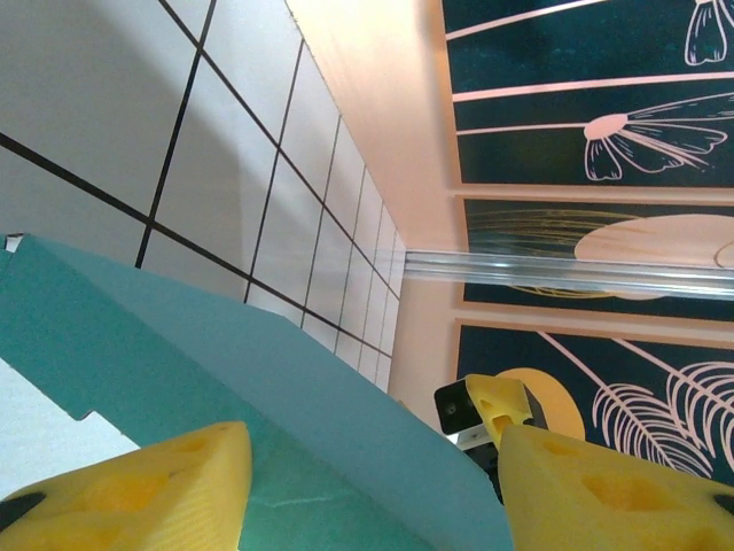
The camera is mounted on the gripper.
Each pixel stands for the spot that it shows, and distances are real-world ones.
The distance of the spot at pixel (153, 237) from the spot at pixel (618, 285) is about 29.4 inches.
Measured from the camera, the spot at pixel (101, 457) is 7.8 inches away.
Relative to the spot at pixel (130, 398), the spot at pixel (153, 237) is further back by 4.6 inches.
